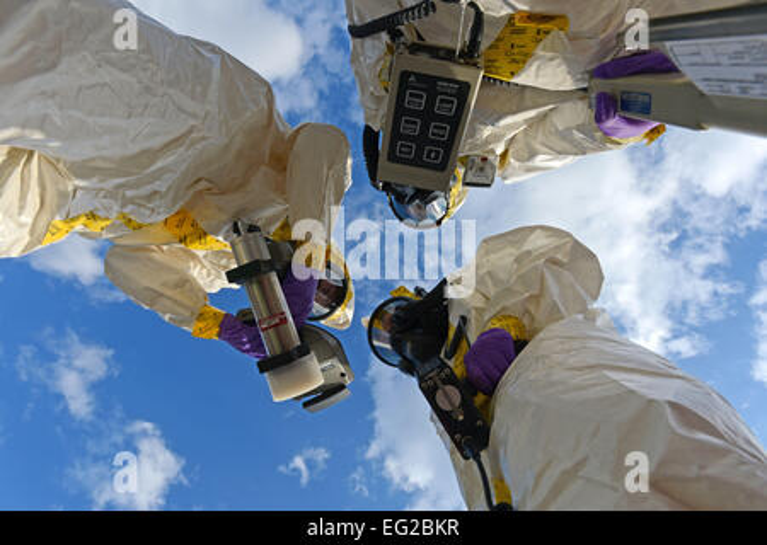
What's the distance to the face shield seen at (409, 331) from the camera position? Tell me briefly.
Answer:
118.7 centimetres from the camera.
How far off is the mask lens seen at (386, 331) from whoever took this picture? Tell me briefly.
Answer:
About 123.1 centimetres from the camera.
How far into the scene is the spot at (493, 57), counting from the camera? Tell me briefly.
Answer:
Around 113.0 centimetres.
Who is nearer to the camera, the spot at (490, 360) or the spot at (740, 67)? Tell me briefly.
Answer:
The spot at (740, 67), I think.
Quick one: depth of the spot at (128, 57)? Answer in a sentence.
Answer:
The spot at (128, 57) sits about 87.8 centimetres away.
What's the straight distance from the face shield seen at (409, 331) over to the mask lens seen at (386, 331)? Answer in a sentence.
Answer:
I'd say 6.9 centimetres.
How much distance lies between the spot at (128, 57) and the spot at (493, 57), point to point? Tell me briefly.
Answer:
Estimated: 70.2 centimetres.
